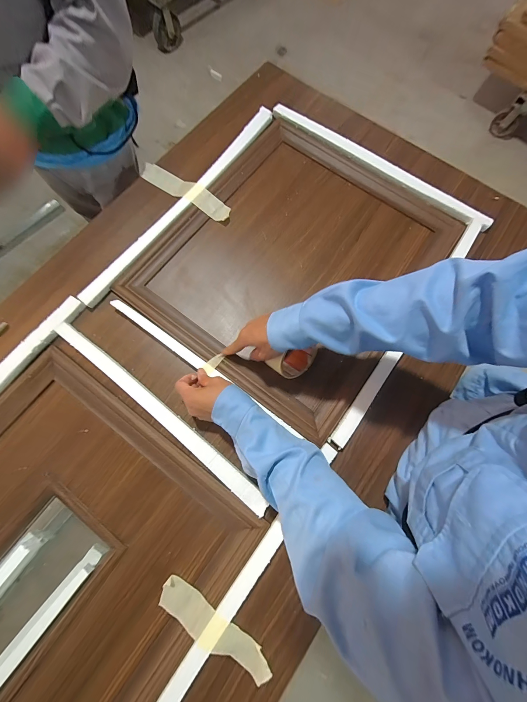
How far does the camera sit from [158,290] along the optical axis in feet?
1.885

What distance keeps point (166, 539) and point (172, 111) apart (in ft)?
8.277

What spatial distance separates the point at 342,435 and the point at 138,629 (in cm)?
44.6

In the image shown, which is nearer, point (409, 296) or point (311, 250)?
point (409, 296)

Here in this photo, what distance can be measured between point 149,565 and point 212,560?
0.330 feet

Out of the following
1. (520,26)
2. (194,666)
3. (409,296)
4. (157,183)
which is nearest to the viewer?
(409,296)

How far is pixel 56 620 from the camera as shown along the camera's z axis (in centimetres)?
43.3

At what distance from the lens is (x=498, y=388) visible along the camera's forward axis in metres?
0.477

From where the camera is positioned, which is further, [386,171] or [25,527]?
[386,171]

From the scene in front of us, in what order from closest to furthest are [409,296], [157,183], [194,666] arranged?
1. [409,296]
2. [194,666]
3. [157,183]

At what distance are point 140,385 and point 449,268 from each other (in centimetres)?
50.8

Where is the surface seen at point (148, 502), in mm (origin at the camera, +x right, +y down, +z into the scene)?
(-197, 260, 475)

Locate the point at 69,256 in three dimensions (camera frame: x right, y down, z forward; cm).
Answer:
(-42.2, -20.7, 60.3)

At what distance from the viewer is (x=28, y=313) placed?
57.0 cm

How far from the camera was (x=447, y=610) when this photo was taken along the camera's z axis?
20.9cm

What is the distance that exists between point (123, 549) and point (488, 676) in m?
0.482

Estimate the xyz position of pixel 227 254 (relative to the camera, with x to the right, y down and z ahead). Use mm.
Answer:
(-79, -212, 609)

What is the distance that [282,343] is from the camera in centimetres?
41.5

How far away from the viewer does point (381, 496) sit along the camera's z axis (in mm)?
491

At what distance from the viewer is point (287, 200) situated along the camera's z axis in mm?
652

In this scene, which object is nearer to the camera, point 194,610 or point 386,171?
point 194,610

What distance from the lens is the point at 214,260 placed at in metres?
0.603

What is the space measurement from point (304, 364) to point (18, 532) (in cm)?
57.5
